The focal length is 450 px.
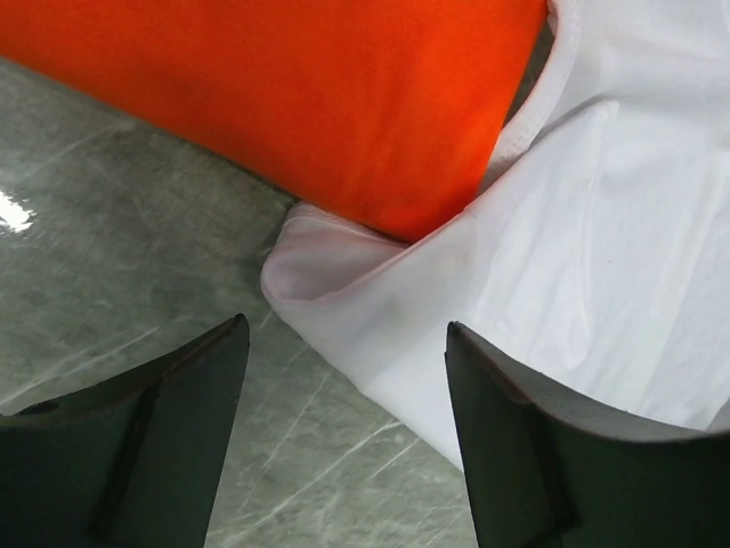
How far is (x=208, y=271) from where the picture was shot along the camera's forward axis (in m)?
0.175

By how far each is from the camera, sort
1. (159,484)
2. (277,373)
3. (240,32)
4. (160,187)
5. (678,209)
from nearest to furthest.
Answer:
(159,484), (240,32), (160,187), (277,373), (678,209)

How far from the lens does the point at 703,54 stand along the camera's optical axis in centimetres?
27.6

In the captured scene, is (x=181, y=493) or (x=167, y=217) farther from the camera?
(x=167, y=217)

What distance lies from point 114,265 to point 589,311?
0.973 ft

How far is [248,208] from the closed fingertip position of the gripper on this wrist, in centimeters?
6.4

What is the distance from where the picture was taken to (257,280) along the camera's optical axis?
0.187 metres

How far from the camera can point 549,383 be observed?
9.4cm

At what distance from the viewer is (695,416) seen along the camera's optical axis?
0.501 metres

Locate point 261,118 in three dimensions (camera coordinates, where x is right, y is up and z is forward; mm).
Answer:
(-30, 47, 133)

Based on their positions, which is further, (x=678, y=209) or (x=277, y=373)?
(x=678, y=209)

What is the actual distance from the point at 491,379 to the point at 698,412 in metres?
0.554

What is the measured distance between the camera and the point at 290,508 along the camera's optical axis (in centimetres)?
24.4

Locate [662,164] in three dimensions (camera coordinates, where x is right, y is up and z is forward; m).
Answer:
(0.201, 0.075, 0.297)

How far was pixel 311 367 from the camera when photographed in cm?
21.7

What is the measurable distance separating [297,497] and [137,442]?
0.189 meters

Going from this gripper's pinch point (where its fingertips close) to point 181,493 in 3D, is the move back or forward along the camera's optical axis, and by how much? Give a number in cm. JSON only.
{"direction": "back", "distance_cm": 5.2}

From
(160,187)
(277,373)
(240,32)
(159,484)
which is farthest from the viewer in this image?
(277,373)

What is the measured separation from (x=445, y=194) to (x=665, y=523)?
146 millimetres

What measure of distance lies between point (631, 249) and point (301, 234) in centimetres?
25.8

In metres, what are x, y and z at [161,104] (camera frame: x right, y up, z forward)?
(-0.056, 0.048, 0.122)

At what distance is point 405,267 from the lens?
0.182m

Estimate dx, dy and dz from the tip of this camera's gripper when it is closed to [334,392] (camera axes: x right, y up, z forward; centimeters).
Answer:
(-0.9, -4.1, 8.0)

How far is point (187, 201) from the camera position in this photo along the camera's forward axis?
16.2cm

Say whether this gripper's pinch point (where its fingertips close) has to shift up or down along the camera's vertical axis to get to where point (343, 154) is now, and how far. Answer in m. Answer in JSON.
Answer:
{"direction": "up", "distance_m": 0.059}

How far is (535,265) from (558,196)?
0.138 ft

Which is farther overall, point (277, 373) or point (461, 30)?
point (277, 373)
